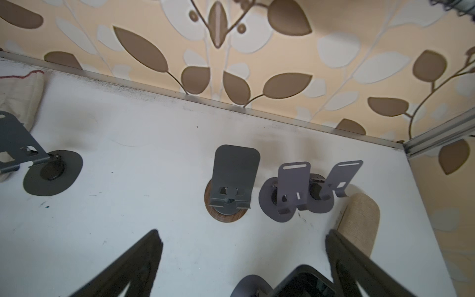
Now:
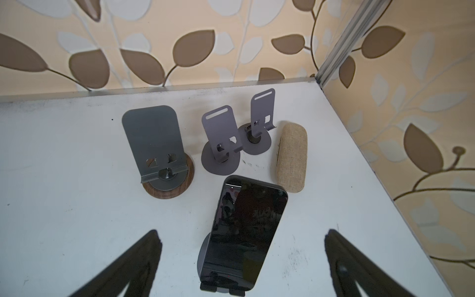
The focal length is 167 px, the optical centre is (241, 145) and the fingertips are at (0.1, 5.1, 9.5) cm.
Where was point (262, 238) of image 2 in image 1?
out of view
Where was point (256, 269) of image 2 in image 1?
out of view
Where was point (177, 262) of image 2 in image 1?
[211, 290]
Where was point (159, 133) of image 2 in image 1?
[240, 170]
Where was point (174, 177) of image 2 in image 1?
[233, 205]
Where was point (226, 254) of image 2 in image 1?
out of view
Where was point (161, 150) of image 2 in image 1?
[235, 183]
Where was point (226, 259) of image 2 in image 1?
out of view
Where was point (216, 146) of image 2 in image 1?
[282, 196]
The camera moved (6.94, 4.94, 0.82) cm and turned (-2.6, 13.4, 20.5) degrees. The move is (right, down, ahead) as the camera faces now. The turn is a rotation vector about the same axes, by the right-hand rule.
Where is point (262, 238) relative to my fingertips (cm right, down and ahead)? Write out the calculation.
Same point in image 1: out of view, so can't triangulate
Estimated depth: about 19.4 cm
Right of the camera: about 2.5 cm
Down from the camera: about 10.1 cm
From the fingertips = (right, down, depth) - fingertips = (2.5, 10.1, 19.4) - (0.1, 5.1, 9.5) = (2.4, 5.0, 9.9) cm
Between the fingers? no
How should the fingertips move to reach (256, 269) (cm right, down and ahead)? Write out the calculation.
Same point in image 1: out of view, so can't triangulate
Estimated depth: about 20.8 cm
Right of the camera: about 2.0 cm
Down from the camera: about 14.4 cm
From the fingertips = (right, down, depth) - fingertips = (2.0, 14.4, 20.8) - (0.1, 5.1, 9.5) = (1.9, 9.3, 11.3) cm
Between the fingers? no
